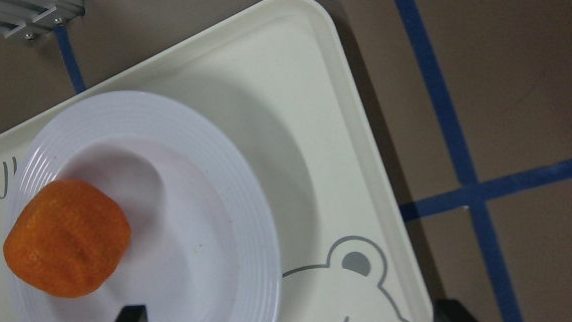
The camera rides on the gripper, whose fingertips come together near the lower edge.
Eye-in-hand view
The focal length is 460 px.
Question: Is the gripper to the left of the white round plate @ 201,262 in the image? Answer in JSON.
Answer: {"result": false}

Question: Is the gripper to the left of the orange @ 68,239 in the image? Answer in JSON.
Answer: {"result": false}

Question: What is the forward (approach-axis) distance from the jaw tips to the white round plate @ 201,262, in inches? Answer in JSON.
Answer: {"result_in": 6.4}

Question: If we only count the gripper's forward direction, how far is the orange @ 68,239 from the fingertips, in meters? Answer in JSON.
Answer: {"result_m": 0.122}

